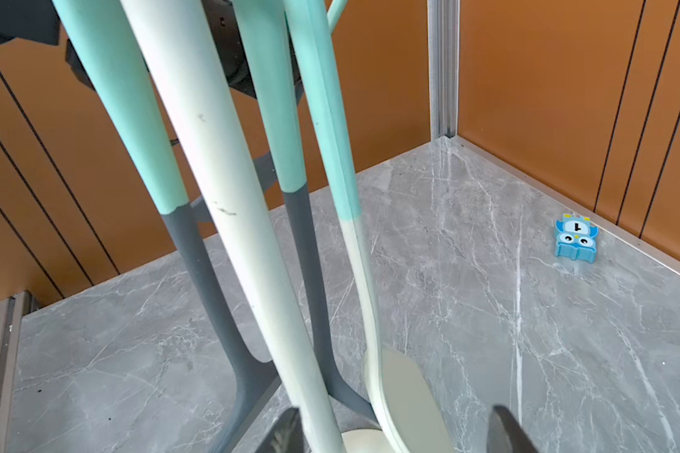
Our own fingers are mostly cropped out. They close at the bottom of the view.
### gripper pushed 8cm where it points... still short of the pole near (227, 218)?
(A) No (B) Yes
A

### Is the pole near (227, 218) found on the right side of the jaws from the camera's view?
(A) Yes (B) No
B

